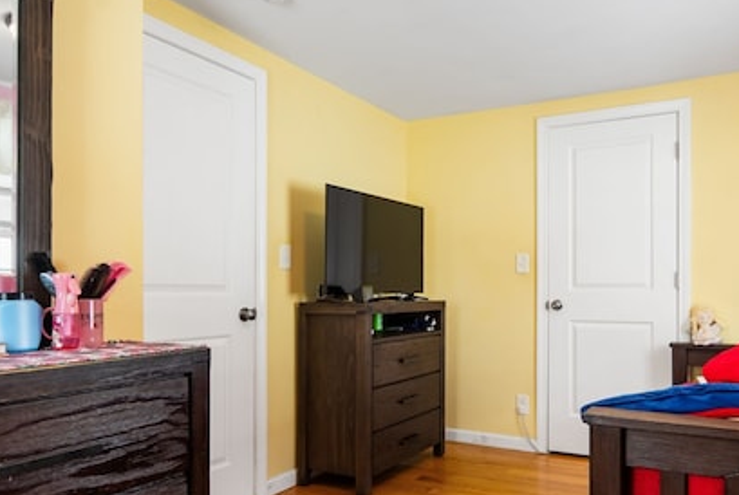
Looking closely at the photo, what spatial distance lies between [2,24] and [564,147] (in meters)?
2.82

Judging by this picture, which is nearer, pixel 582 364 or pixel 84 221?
pixel 84 221

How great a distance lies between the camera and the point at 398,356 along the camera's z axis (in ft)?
9.88

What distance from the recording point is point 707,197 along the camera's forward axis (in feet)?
9.69

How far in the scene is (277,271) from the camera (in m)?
2.94

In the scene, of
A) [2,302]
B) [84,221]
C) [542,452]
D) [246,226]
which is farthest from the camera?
[542,452]

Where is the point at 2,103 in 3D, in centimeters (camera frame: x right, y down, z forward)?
(-88, -34, 152)

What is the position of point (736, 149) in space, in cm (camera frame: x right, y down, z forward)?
(203, -55, 289)

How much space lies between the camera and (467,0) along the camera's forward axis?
2.33 metres

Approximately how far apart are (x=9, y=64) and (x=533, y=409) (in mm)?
3058

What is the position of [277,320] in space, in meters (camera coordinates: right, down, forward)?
(-0.46, 0.38, 2.93)

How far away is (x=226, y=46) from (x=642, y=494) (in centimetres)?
250

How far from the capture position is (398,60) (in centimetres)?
297

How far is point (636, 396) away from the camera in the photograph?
1207 millimetres

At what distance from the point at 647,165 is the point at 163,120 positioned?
255 cm

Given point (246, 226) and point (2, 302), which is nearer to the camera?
point (2, 302)

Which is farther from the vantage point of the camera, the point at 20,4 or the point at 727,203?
the point at 727,203

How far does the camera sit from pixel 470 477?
2926 millimetres

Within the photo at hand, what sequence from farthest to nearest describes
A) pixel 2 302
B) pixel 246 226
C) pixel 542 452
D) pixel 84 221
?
pixel 542 452 → pixel 246 226 → pixel 84 221 → pixel 2 302

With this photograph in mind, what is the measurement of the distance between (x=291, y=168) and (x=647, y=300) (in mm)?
2148

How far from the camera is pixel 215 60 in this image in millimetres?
2668

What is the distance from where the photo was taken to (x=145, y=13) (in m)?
2.40

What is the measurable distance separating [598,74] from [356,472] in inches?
98.1
